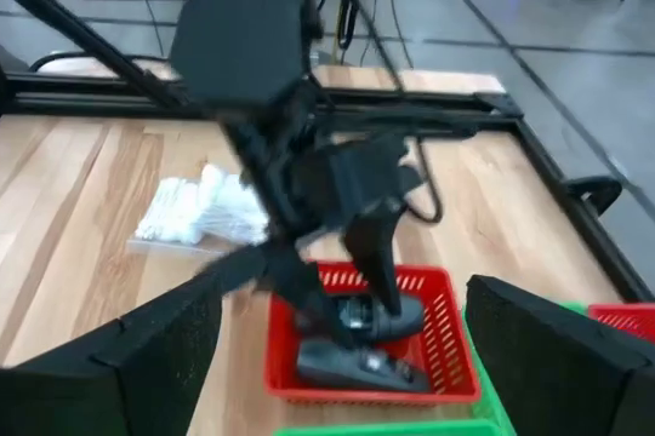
Straight-line range from the fingertips to the red basket @ 434,350: 0.262 m.
With respect to the fingers, the green basket @ 489,417 is located on the right.
For the fingertips to be even with the green basket @ 489,417, the arm must advance 0.110 m.
